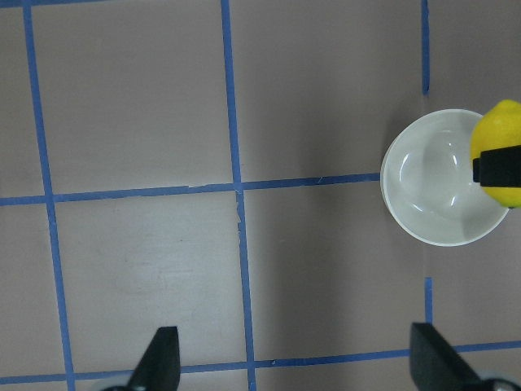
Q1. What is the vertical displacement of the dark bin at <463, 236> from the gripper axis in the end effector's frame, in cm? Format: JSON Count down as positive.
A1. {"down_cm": null}

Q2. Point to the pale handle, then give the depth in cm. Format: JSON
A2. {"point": null, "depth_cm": null}

